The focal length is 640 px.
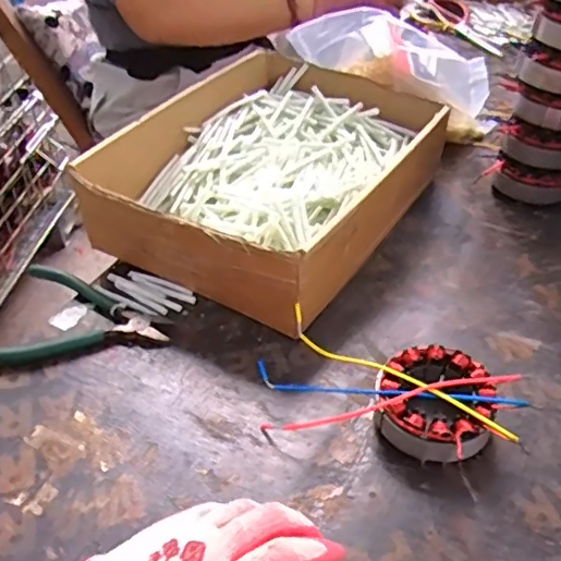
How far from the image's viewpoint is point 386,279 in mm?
590

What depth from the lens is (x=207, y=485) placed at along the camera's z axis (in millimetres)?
429

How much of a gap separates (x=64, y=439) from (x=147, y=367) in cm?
8.4

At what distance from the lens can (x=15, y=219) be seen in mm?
1284

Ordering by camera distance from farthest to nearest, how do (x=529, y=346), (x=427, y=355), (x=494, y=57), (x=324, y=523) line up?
(x=494, y=57) > (x=529, y=346) > (x=427, y=355) > (x=324, y=523)

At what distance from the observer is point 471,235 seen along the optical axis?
64.6 centimetres

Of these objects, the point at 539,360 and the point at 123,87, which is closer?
the point at 539,360

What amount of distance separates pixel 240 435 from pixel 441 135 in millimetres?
386

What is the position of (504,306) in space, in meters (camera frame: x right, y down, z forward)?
(0.203, 0.024, 0.565)

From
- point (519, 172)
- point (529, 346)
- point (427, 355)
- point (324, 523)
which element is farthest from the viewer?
point (519, 172)

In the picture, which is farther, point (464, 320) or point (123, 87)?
point (123, 87)

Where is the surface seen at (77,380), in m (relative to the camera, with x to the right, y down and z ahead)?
(-0.158, 0.079, 0.501)

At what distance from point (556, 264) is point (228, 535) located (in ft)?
1.452

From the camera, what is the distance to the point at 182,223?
20.14 inches

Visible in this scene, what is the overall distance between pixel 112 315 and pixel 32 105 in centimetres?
88.6

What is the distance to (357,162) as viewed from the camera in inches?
25.52

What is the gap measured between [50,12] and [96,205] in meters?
0.688

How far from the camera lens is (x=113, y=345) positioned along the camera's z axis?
0.524m

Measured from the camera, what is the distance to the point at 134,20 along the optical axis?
0.850 metres

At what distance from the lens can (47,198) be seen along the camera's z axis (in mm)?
1391

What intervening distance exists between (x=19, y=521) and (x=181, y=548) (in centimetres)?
15.7

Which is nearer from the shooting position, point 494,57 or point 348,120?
point 348,120

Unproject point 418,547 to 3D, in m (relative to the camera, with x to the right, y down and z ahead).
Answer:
(0.089, 0.171, 0.396)
